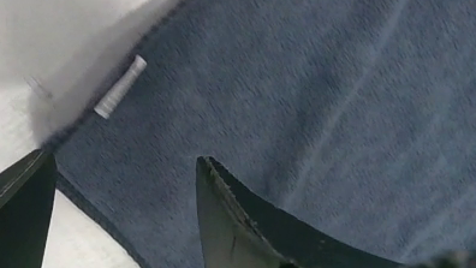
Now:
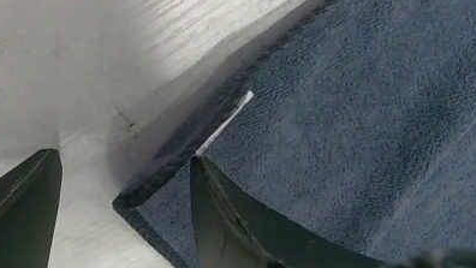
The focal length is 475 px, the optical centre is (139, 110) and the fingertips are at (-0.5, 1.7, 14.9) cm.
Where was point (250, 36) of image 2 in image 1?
[144, 13]
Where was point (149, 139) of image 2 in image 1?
[66, 108]
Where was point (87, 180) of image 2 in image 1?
[16, 148]
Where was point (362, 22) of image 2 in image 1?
out of view
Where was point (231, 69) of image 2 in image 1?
[131, 42]
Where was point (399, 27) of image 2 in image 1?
[279, 3]
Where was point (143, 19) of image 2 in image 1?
[49, 1]
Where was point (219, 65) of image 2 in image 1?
[120, 39]
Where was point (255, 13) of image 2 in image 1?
out of view
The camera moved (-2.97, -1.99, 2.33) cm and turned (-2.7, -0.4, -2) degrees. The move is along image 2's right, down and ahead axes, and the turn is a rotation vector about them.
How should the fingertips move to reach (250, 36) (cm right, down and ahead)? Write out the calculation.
Match in image 1: (144, 13)
Lens distortion: small
With the camera's turn undone = (144, 13) rotated by (2.7, 0.4, 2) degrees = (151, -10)
Disparity in x = 151 - 250 = -99 px
Pixels from centre = 151 - 139 = 12 px
Depth = (focal length * move right - pixels from centre * move ahead) / disparity = (475 * (-2.97) - 12 * 2.33) / (-99) = (-1410.75 - 27.96) / (-99) = -1438.71 / (-99) = 14.5 cm
Right of the camera = (x - centre x) * depth / focal length = (250 - 139) * 14.5 / 475 = 3.4 cm
Down from the camera = (y - centre y) * depth / focal length = (36 - 110) * 14.5 / 475 = -2.3 cm
Offset = (right, down, depth) - fingertips = (3.4, -2.3, 14.5) - (-0.5, 1.7, 14.9) = (3.9, -4.0, -0.4) cm
Is that point where the fingertips would close? no
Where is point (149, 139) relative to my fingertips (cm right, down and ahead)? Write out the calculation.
Match in image 1: (66, 108)
Lens distortion: small
With the camera's turn undone = (66, 108) rotated by (2.7, 0.4, 2) degrees = (70, 83)
Disparity in x = 70 - 149 = -79 px
Pixels from centre = 70 - 139 = -69 px
Depth = (focal length * move right - pixels from centre * move ahead) / disparity = (475 * (-2.97) - (-69) * 2.33) / (-79) = (-1410.75 - (-160.77)) / (-79) = -1249.98 / (-79) = 15.8 cm
Right of the camera = (x - centre x) * depth / focal length = (149 - 139) * 15.8 / 475 = 0.3 cm
Down from the camera = (y - centre y) * depth / focal length = (139 - 110) * 15.8 / 475 = 1.0 cm
Offset = (right, down, depth) - fingertips = (0.3, 1.0, 15.8) - (-0.5, 1.7, 14.9) = (0.8, -0.7, 0.9) cm
Is that point where the fingertips would close? maybe
